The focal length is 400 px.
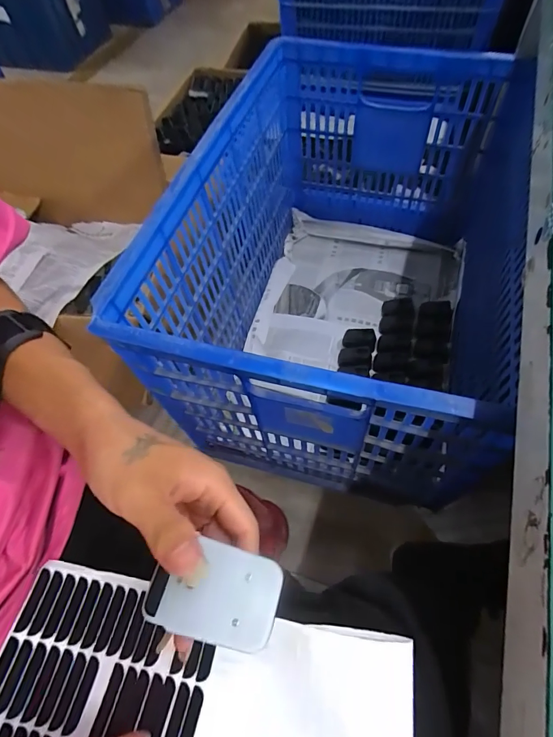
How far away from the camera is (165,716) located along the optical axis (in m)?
0.23

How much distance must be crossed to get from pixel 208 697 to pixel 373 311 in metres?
0.74

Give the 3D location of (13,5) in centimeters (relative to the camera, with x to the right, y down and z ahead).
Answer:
(-128.2, -177.7, 199.7)

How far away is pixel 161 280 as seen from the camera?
51.8cm

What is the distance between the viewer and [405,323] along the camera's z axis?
2.667 feet

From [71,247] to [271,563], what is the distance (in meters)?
0.94

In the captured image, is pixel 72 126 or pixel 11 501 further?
pixel 72 126

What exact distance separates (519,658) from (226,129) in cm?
66.1

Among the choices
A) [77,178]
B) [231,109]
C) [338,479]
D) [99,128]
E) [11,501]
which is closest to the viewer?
[11,501]

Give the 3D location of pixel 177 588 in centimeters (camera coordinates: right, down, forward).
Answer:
(-5.2, 11.7, 21.7)

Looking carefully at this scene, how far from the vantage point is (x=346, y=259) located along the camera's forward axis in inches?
37.20

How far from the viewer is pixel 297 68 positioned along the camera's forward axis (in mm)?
708

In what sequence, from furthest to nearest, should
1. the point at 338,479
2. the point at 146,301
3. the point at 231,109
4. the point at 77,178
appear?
the point at 77,178
the point at 338,479
the point at 231,109
the point at 146,301

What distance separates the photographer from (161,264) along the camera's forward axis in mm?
512

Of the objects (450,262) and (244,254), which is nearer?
(244,254)

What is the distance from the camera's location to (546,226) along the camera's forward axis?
317 mm

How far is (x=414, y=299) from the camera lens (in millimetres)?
865

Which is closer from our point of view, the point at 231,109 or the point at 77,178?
the point at 231,109

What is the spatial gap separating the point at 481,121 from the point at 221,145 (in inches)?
19.58

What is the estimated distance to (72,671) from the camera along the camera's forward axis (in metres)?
0.26

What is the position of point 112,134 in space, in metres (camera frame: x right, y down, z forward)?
(-0.385, -0.556, 0.957)

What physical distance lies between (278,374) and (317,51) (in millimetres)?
657

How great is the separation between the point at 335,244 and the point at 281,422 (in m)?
0.59
